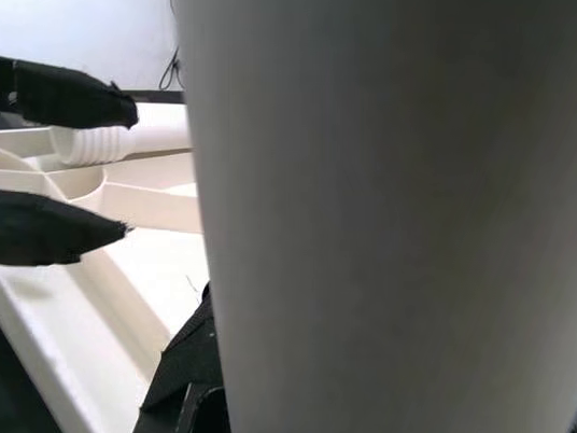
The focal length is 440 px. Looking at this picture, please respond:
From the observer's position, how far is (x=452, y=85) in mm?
41

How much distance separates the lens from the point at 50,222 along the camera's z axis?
138mm

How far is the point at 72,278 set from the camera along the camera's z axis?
25.7cm

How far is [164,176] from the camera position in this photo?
35.6 centimetres

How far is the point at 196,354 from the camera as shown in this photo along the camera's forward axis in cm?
7.1

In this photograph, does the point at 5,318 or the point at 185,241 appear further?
the point at 185,241

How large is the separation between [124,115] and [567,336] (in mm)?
201

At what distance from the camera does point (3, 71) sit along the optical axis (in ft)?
0.59

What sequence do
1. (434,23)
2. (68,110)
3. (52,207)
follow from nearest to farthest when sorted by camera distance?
(434,23)
(52,207)
(68,110)

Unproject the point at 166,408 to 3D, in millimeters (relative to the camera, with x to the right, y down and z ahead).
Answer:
(-17, 28, 64)

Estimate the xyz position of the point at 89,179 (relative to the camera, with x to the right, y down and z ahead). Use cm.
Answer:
(-13.7, -2.6, 30.6)

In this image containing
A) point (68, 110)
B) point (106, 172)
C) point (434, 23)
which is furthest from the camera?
point (106, 172)

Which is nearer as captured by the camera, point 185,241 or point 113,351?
point 113,351

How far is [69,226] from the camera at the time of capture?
0.14 meters

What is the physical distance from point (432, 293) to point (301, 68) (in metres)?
0.03

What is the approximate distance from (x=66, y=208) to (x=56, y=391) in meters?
0.12

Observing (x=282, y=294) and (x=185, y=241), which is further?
(x=185, y=241)

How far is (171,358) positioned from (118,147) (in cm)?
27.1

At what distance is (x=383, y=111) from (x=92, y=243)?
133 mm

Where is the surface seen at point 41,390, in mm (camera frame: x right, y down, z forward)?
(-120, 84, 218)

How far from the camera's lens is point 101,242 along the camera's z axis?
15.3cm

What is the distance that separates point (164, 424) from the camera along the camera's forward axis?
6.1 centimetres

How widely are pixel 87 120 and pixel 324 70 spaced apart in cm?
18.6
